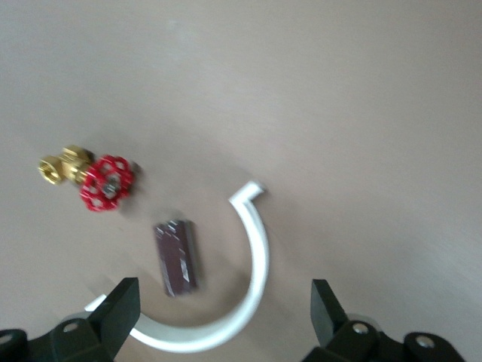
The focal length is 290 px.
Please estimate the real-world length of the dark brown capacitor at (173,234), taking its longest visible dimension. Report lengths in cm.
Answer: 6.3 cm
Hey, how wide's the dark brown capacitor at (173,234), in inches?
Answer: 1.1 in
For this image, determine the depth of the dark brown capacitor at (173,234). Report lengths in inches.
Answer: 9.7 in
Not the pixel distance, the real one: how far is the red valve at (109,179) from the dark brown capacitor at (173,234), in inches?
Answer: 2.8 in
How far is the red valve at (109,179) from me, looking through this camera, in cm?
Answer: 24.4 cm
